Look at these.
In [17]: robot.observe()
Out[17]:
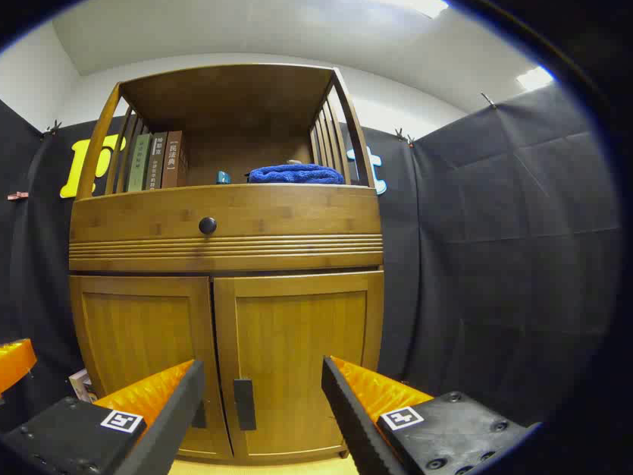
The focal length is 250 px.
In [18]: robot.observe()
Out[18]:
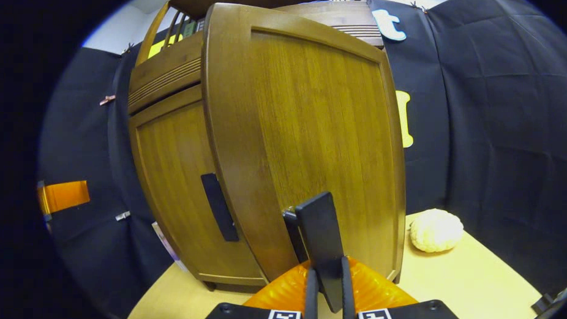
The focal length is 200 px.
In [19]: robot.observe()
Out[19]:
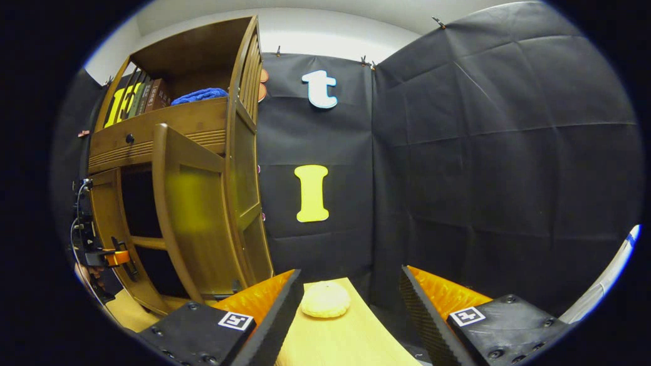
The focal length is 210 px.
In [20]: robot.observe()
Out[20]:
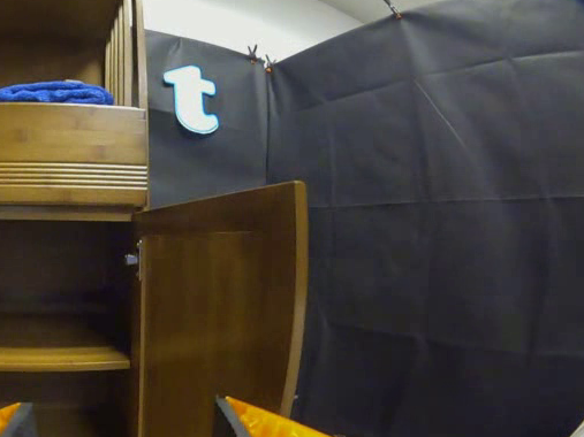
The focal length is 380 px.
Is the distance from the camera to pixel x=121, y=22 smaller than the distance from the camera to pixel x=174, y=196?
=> yes
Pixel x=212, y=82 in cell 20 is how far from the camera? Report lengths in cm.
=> 119.7 cm
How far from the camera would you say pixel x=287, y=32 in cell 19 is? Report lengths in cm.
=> 100.0 cm
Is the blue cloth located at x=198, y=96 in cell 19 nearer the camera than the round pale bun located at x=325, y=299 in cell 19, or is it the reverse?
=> the blue cloth
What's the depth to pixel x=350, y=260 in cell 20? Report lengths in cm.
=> 105.9 cm
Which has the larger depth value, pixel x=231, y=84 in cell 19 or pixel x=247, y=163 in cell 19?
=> pixel x=247, y=163 in cell 19
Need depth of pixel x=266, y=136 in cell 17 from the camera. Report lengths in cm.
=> 87.6 cm
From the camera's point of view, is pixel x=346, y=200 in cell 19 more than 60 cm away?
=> yes
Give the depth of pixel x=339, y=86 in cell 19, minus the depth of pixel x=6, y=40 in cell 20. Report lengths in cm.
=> 47.6 cm
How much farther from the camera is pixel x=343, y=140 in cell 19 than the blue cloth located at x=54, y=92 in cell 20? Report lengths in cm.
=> 60.0 cm
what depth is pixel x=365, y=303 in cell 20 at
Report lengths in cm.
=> 100.1 cm
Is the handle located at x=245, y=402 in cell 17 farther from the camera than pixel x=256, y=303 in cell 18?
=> yes
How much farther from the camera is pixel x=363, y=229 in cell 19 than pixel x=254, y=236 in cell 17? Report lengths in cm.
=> 68.9 cm
